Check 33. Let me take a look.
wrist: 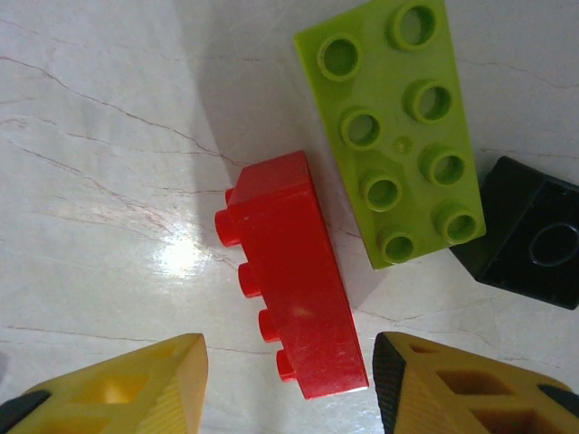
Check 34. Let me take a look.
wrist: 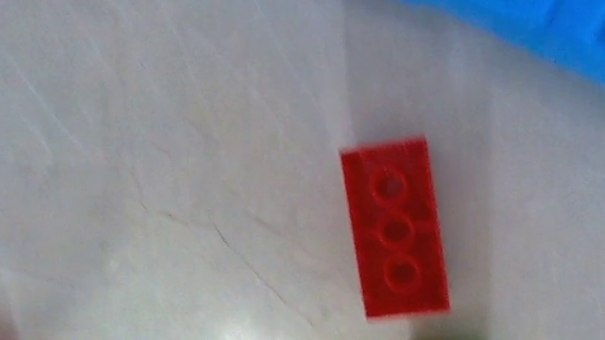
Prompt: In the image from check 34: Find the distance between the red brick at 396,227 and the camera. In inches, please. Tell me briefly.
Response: 7.2 inches or so.

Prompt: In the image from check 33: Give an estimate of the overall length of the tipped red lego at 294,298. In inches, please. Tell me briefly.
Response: Around 2.8 inches, longest side.

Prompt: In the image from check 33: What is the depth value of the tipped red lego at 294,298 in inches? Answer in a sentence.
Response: The depth is 3.5 inches.

